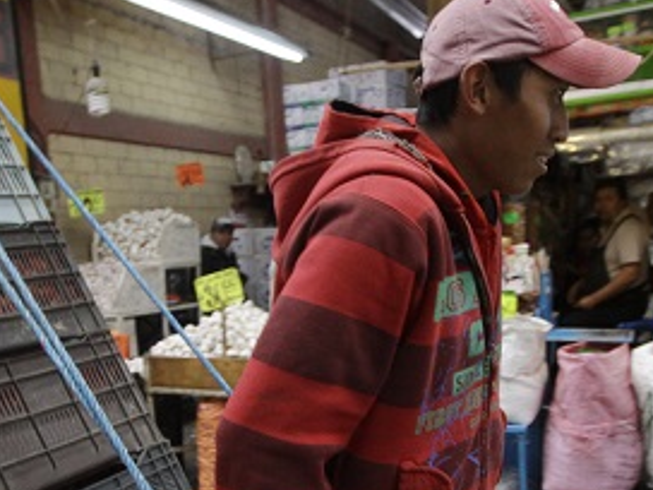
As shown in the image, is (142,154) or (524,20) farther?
(142,154)

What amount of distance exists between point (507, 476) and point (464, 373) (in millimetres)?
3232

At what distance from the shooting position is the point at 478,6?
4.33 feet

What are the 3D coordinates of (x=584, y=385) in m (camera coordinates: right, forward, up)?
(1.27, 3.89, -0.71)

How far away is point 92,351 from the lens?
6.92ft

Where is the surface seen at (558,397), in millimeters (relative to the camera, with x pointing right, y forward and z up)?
(1183, 4018, -797)

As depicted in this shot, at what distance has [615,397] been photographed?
12.6 ft

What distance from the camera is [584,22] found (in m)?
6.13

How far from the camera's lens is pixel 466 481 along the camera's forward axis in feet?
4.35

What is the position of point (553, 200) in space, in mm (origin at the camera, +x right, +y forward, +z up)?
(2209, 7940, 397)

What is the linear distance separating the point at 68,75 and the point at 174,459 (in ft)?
23.2

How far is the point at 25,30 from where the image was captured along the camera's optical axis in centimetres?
767

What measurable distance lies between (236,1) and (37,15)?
4.22 metres

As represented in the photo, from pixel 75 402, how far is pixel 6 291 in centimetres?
37

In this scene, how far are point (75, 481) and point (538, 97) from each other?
1370mm

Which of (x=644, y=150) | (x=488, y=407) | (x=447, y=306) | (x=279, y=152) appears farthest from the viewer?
(x=279, y=152)

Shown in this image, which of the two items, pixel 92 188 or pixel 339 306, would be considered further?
pixel 92 188

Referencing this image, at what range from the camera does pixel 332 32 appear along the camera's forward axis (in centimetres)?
1457

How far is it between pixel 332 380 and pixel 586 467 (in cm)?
321

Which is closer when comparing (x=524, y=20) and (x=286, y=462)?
(x=286, y=462)

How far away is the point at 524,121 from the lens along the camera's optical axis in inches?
52.5

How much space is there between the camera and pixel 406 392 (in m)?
1.16

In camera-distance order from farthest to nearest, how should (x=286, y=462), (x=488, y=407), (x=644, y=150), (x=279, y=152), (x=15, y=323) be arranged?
(x=279, y=152), (x=644, y=150), (x=15, y=323), (x=488, y=407), (x=286, y=462)
